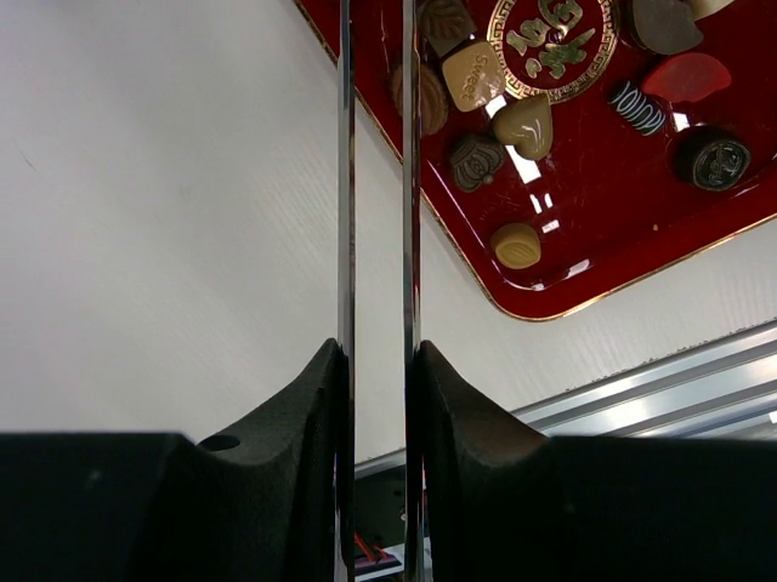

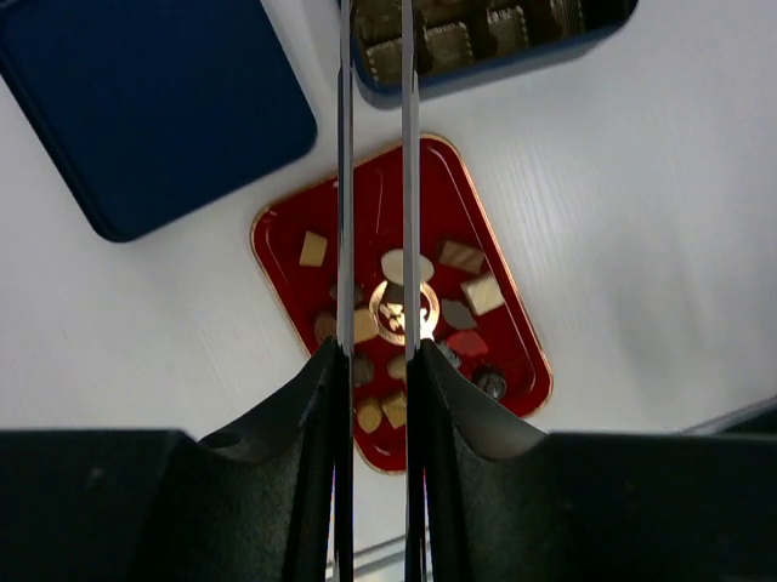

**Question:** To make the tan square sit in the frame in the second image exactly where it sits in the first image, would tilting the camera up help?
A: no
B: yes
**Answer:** A

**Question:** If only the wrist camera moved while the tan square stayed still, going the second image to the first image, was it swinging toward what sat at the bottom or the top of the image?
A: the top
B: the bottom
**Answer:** B

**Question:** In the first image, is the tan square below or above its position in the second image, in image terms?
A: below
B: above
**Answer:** B

